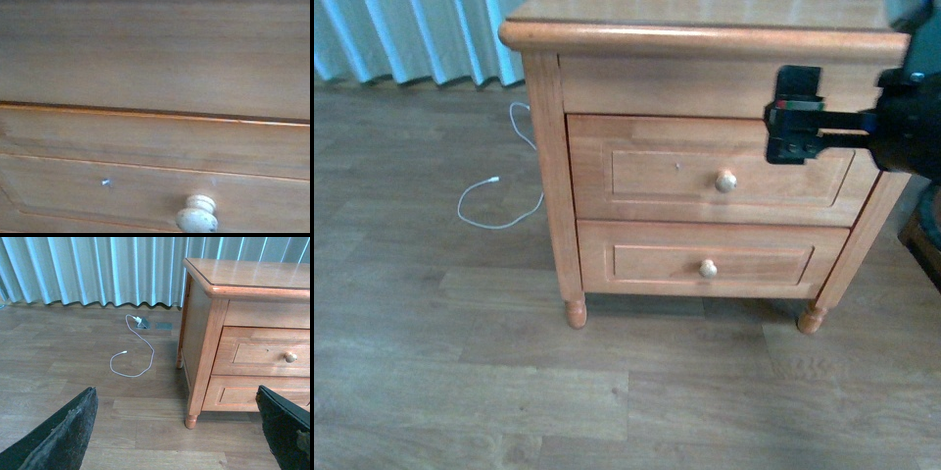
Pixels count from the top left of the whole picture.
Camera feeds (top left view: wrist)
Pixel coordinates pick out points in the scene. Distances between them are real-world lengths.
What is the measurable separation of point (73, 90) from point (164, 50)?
56mm

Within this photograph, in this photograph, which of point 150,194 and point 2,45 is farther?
point 150,194

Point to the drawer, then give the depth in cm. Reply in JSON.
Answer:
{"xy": [298, 199], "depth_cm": 22.8}

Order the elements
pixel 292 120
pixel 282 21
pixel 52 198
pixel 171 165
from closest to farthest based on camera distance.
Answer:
pixel 282 21, pixel 292 120, pixel 171 165, pixel 52 198

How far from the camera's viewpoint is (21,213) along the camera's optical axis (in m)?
0.323

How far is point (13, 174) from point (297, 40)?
0.671ft

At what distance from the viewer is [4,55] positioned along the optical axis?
0.206 m

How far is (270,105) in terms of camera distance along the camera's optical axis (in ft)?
0.612

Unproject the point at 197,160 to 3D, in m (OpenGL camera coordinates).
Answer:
(0.023, -0.024, -0.228)

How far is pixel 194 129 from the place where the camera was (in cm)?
21.1

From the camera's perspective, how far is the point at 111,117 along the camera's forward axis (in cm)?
22.0

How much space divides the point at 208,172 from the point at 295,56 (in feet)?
0.296

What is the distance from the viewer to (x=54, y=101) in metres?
0.222

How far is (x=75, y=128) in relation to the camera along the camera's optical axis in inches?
9.24

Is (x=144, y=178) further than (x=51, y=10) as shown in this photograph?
Yes

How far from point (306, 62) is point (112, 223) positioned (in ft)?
0.626

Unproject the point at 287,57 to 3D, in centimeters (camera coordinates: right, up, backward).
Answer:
(5.2, 2.3, -16.6)

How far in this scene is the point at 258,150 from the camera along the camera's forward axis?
0.210m
